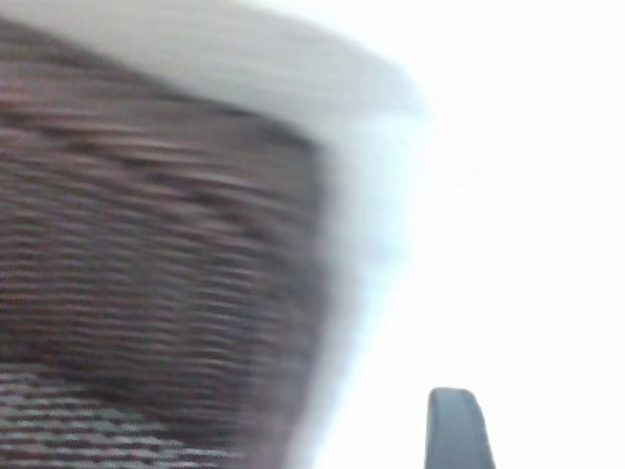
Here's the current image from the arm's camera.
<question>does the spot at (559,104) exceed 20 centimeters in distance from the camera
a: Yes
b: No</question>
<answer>a: Yes</answer>
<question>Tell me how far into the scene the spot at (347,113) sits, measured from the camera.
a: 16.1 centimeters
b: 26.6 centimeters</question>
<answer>b: 26.6 centimeters</answer>
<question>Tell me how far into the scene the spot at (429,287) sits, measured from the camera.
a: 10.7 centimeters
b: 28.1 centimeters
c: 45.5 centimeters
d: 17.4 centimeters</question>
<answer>b: 28.1 centimeters</answer>
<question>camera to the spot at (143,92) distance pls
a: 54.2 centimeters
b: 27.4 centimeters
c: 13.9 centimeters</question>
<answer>b: 27.4 centimeters</answer>
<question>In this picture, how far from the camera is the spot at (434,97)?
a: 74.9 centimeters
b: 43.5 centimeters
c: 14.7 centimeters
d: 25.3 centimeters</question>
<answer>d: 25.3 centimeters</answer>
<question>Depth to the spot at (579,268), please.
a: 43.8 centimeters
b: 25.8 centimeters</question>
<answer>b: 25.8 centimeters</answer>
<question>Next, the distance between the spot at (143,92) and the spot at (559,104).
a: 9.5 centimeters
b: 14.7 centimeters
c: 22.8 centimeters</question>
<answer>b: 14.7 centimeters</answer>
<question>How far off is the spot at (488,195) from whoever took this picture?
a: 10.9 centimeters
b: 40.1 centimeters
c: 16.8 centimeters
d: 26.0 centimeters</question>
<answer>d: 26.0 centimeters</answer>
